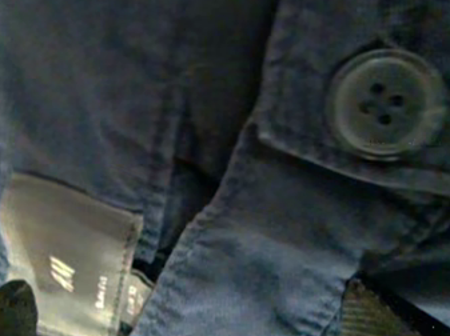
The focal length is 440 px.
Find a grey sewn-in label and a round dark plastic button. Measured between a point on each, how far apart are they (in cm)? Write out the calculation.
Grey sewn-in label: pixel (71, 236), depth ≈ 9.7 cm
Round dark plastic button: pixel (386, 108), depth ≈ 7.7 cm
Offset across the image ≈ 6.7 cm
Depth offset = 9.7 - 7.7 = 2.0 cm
Total distance = sqrt(offset across the image^2 + depth offset^2) = sqrt(6.7^2 + 2.0^2) = 7.0 cm
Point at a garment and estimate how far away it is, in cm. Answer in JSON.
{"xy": [178, 22], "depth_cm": 7.9}
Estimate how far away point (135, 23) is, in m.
0.08
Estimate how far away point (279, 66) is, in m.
0.08
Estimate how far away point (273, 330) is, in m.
0.10
